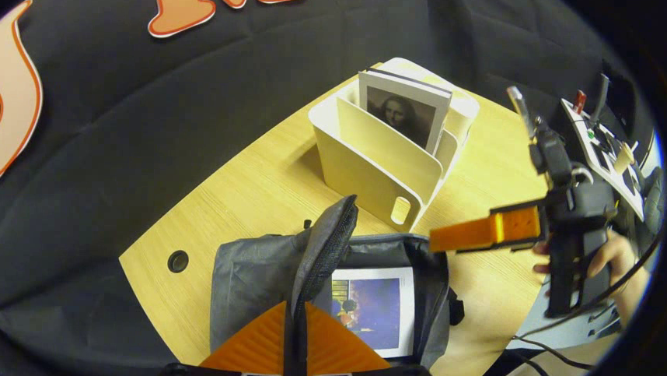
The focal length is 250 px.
Compute the depth of the point at 195,136 in camera coordinates. Measure in m. A rough figure will do. The scene depth at the point at 195,136 is 0.45 m.
What depth would a depth sensor at the camera report for the light wooden table at 252,191? Measure in m. A rough figure will do. Seen from the camera, the light wooden table at 252,191 lies at a depth of 0.54 m.
Guess how far the white bookshelf at 376,169 is from the lens. Measure in m. A rough figure will do. The estimated depth of the white bookshelf at 376,169 from the camera is 0.38 m.
Tell me the distance from the viewpoint to the grey schoolbag at 252,278. Measure in m. A rough figure will do. Seen from the camera, the grey schoolbag at 252,278 lies at a depth of 0.39 m.
Tell which is farther away: the point at 352,33 or the point at 340,107. Between the point at 352,33 and the point at 340,107, the greater distance from the camera belongs to the point at 352,33.
Quick one: depth of the point at 160,269? Measure in m. A rough figure will do. Seen from the camera, the point at 160,269 lies at a depth of 0.43 m.
